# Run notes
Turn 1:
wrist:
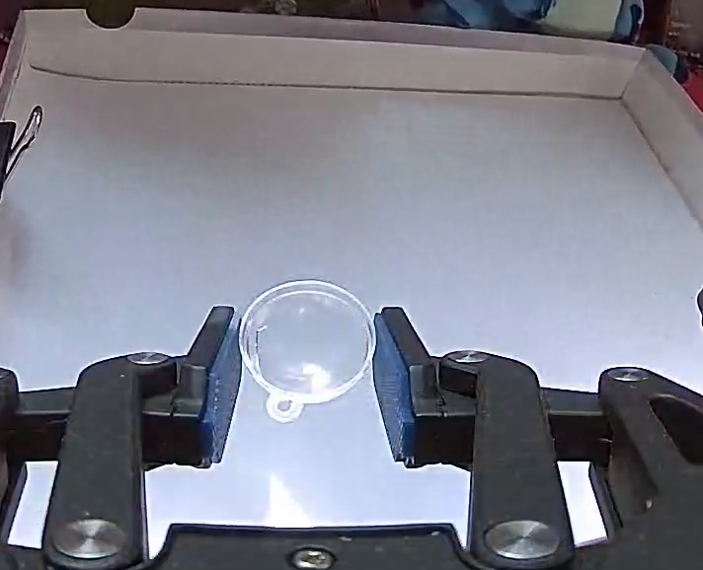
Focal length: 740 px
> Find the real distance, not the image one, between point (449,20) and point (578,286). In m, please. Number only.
0.136
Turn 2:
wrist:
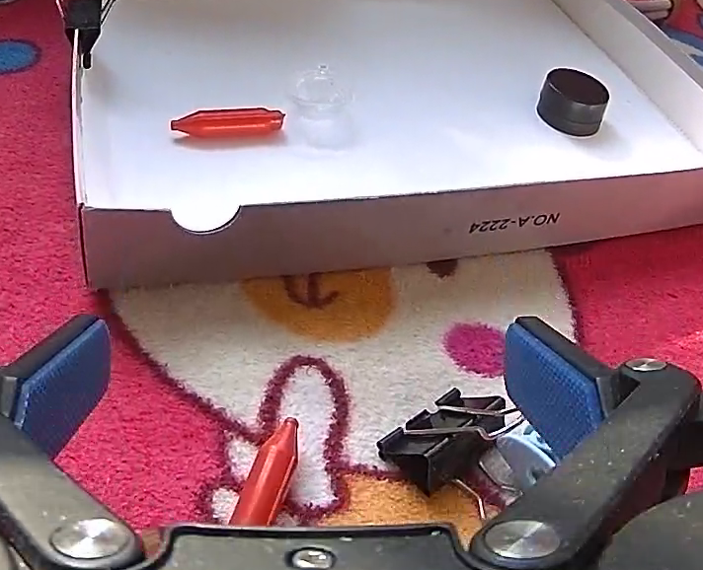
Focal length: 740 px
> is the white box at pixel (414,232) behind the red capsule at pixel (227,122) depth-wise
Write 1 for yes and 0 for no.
0
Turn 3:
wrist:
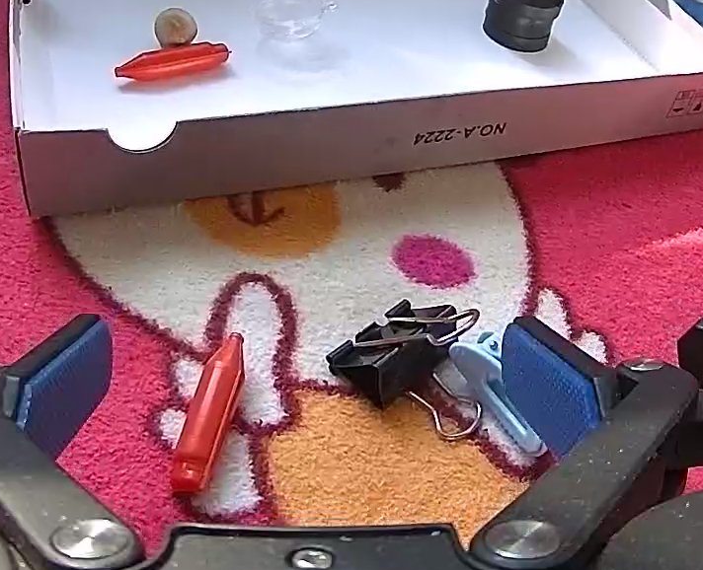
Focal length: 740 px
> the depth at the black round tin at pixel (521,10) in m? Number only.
0.315
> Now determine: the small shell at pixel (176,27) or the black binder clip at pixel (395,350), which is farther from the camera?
small shell
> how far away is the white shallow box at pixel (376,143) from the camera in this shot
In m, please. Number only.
0.242
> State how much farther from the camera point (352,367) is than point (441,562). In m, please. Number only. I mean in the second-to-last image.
0.163
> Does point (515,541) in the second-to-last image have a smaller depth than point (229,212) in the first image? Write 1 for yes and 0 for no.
1
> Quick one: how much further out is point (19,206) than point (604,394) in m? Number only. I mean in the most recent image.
0.119
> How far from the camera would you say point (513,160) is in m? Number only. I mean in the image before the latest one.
0.316
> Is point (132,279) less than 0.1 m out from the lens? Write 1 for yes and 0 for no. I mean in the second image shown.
0
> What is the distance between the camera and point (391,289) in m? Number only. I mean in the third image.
0.227
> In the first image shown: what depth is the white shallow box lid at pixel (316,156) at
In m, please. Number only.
0.286
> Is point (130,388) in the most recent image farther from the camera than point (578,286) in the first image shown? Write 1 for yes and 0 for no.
0
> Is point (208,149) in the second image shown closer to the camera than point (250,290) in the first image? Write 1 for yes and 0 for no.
0
